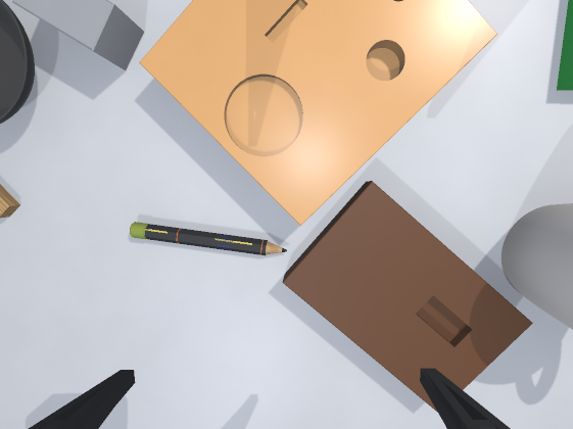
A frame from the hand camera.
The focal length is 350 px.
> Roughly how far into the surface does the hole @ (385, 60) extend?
Approximately 0.5 in
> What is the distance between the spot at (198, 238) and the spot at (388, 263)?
Approximately 4.8 in
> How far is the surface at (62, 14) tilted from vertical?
Approximately 90°
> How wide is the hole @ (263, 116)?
Approximately 1.8 in
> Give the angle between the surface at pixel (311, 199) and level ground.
Approximately 0°
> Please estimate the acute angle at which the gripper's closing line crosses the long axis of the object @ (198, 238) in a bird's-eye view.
Approximately 9°
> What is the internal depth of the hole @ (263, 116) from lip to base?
Approximately 0.2 in
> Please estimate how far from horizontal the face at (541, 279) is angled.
Approximately 87°
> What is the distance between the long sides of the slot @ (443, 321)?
Approximately 0.6 in
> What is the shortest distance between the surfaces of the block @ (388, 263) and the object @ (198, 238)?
Approximately 0.4 in
